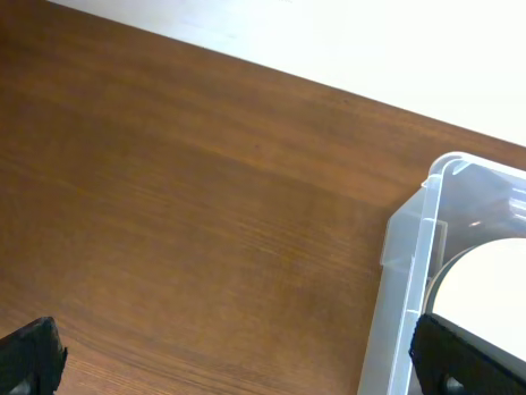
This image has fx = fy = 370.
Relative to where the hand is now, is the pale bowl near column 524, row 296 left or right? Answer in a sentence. Compared with the jaws, the pale bowl near column 524, row 296 is off to the right.
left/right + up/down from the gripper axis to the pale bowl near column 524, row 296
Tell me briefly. The gripper should go 311 millimetres right and 194 millimetres down.
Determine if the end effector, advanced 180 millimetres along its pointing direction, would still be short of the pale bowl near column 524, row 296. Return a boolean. True
